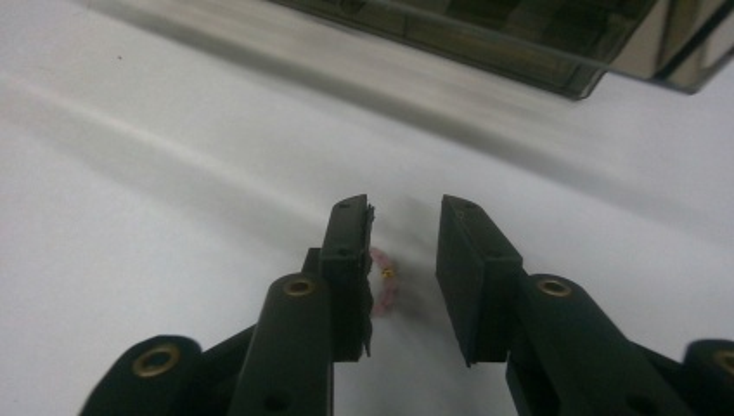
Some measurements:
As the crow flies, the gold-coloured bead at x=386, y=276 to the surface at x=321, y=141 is 6 cm.
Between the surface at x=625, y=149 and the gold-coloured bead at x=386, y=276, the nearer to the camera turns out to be the gold-coloured bead at x=386, y=276.
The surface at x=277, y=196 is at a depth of 14 cm.
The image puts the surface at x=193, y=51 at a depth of 17 cm.
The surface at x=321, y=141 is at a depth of 15 cm.
